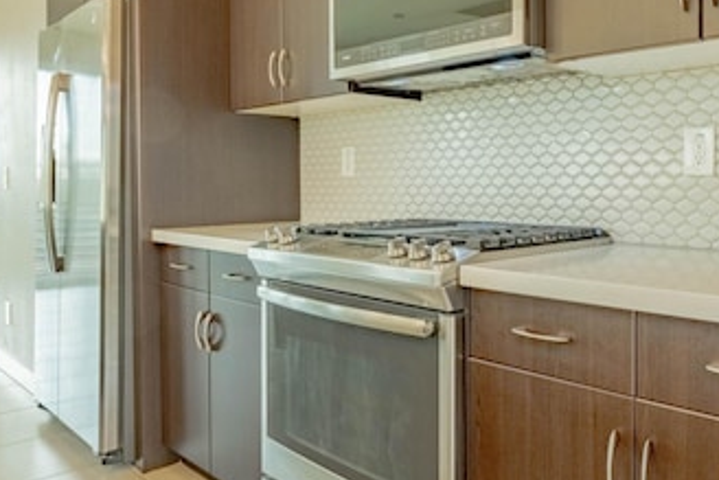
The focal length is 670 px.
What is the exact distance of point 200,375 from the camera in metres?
2.44

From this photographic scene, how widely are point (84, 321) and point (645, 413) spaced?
2.24m

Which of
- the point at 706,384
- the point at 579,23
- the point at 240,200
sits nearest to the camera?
the point at 706,384

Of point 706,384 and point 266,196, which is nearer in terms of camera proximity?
point 706,384

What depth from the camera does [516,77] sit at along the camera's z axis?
1920mm

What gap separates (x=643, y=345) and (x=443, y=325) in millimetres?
435

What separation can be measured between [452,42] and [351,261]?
61 cm

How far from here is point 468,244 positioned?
1489 mm

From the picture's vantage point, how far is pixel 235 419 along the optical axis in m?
2.26

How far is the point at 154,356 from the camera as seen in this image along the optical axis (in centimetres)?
265

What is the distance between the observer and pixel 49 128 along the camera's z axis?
284 cm

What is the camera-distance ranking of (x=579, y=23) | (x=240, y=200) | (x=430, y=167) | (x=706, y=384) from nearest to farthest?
1. (x=706, y=384)
2. (x=579, y=23)
3. (x=430, y=167)
4. (x=240, y=200)

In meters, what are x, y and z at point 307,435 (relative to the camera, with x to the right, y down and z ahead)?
(-0.13, 0.51, 1.84)

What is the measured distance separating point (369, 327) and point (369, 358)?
8 centimetres

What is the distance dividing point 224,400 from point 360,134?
1.08m

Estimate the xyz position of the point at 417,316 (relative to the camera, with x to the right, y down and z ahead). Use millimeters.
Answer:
(130, 163, 1455)

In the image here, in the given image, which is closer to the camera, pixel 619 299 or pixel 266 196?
pixel 619 299

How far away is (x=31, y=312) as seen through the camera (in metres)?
3.73

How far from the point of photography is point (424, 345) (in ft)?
4.79

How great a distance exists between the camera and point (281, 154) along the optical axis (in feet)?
9.66

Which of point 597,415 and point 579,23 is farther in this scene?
point 579,23

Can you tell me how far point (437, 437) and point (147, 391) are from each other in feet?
4.99

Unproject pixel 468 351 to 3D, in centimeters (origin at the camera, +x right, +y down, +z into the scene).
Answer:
(23, 23, 141)
